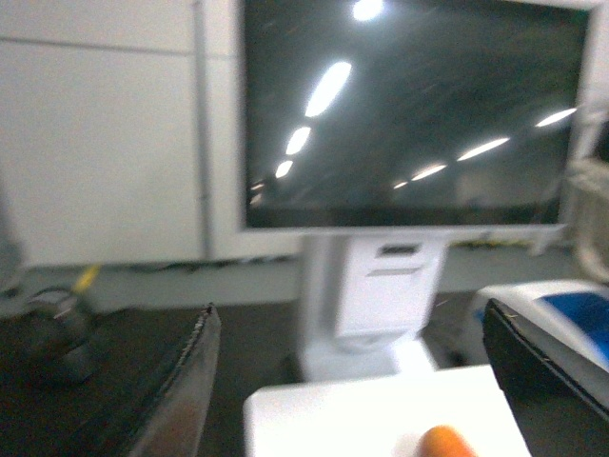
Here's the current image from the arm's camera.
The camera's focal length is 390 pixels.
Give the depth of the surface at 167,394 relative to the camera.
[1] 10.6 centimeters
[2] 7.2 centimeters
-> 2
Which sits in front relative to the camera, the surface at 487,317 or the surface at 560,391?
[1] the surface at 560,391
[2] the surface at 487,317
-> 1
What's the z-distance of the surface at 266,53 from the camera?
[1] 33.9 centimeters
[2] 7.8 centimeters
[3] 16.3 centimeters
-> 1
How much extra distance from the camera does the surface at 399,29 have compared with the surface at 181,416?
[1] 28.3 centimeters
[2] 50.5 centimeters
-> 1
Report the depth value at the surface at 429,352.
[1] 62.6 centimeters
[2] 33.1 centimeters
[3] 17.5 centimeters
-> 1
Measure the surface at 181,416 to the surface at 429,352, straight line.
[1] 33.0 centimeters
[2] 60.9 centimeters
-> 2
